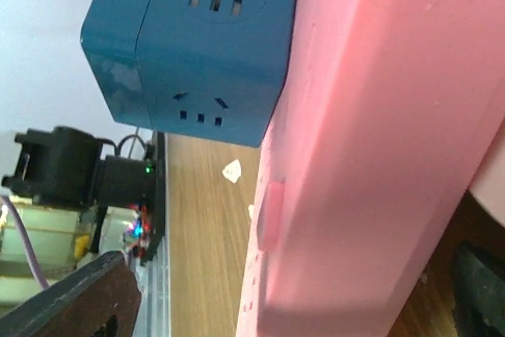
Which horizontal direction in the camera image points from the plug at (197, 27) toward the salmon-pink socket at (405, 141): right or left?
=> right
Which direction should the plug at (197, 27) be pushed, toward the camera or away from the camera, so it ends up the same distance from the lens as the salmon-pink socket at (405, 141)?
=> toward the camera
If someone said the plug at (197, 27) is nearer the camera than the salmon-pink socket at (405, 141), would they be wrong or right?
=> wrong
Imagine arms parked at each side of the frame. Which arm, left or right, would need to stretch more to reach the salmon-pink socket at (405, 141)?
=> left
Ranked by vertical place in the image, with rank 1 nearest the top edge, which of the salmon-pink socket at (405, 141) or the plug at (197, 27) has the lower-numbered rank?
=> the plug
